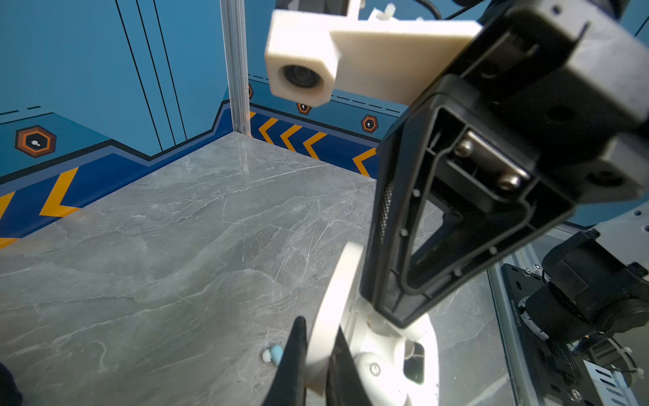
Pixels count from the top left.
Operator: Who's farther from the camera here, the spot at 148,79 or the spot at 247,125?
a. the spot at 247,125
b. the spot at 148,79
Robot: a.
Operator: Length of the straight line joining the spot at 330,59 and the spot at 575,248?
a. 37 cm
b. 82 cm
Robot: a.
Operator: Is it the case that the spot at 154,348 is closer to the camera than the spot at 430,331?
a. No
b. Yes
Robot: a.
